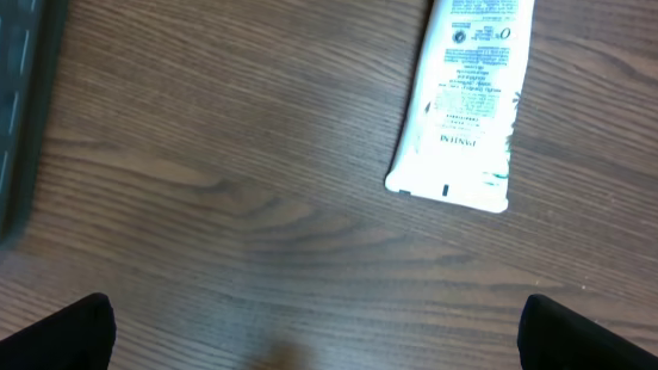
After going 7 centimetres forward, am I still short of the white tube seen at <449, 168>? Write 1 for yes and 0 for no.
1
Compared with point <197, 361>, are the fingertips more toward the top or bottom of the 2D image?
top
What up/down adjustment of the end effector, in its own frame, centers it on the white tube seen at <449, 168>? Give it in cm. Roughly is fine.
3 centimetres down
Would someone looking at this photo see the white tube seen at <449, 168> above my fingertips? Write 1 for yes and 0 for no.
1
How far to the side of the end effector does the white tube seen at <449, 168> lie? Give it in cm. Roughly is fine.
9 centimetres to the right
